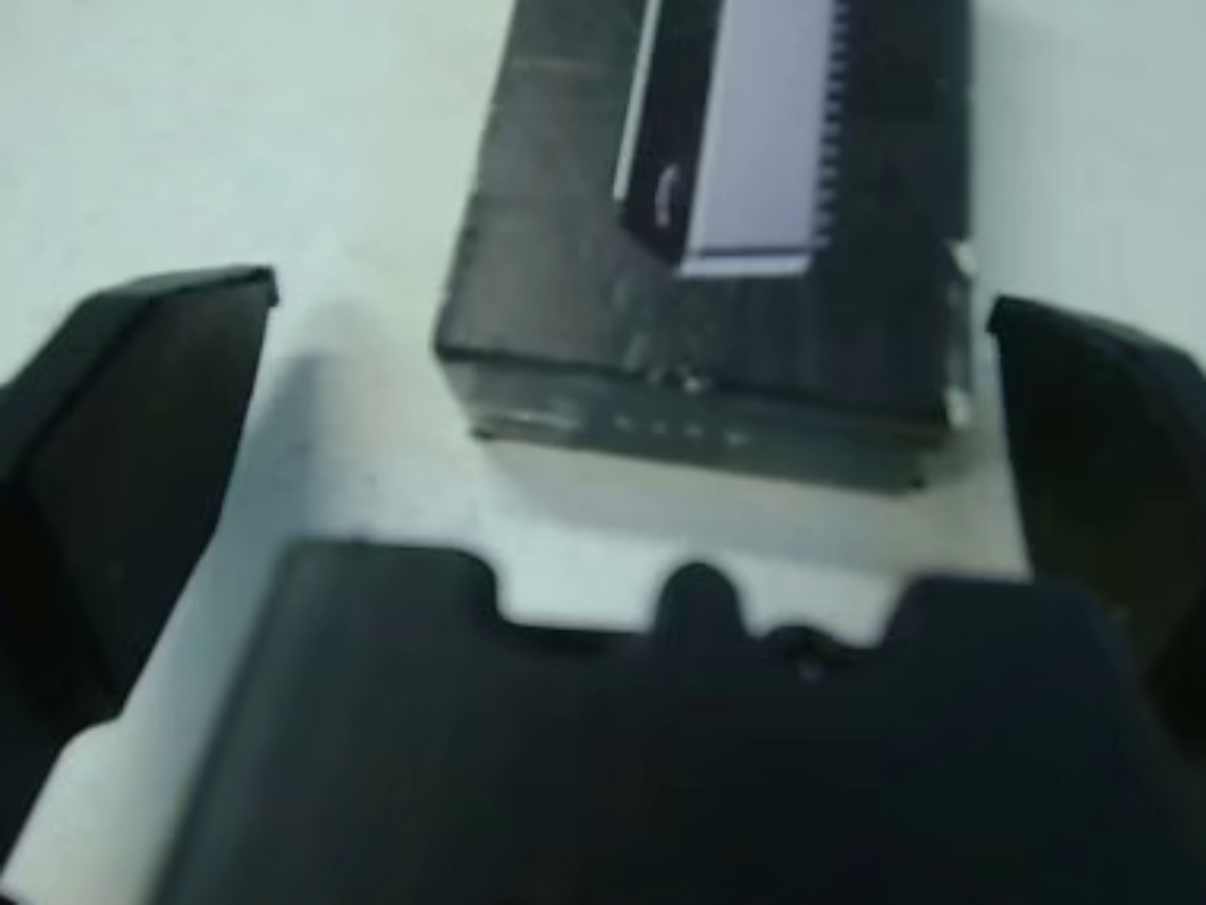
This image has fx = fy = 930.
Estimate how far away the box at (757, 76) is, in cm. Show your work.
Actual size ≈ 5.7 cm
Endpoints: (504, 59), (968, 91)
Size in the image = √((968 - 504)² + (91 - 59)²) = 465 px
Depth = focal length × actual size / size in the image = 930 × 5.7 / 465 = 11.4 cm
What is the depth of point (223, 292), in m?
0.104
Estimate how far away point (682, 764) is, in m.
0.048
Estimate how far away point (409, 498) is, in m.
0.123
